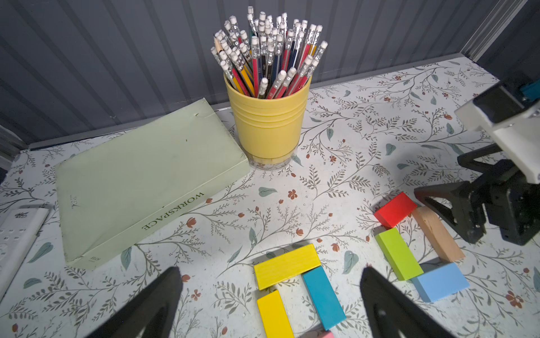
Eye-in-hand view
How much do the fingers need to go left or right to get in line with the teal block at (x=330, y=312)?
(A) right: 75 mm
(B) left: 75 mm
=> A
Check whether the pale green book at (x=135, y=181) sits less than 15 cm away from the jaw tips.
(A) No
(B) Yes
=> A
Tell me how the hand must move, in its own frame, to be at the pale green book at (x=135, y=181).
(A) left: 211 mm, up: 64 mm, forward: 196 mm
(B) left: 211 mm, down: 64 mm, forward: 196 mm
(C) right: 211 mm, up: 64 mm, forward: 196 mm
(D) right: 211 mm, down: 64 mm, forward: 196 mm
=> B
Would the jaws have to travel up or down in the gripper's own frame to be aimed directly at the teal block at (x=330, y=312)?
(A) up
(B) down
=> B
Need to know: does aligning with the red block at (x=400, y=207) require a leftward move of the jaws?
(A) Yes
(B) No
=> B
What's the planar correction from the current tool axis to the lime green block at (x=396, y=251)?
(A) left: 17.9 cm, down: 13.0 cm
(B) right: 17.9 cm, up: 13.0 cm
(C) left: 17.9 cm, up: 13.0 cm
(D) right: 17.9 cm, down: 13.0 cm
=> D
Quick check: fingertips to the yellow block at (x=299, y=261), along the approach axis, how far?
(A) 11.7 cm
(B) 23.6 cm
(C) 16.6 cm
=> A
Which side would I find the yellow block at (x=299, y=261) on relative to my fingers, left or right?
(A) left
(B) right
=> B
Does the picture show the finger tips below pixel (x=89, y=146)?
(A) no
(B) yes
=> B
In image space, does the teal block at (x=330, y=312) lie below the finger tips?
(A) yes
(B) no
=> A
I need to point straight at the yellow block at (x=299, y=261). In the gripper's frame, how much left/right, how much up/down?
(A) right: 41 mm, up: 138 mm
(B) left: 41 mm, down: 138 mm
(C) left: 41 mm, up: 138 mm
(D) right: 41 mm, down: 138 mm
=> D
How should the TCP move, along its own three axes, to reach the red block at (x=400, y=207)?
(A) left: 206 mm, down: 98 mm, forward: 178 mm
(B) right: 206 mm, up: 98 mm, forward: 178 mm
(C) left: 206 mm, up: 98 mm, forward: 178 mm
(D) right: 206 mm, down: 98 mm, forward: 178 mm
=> D
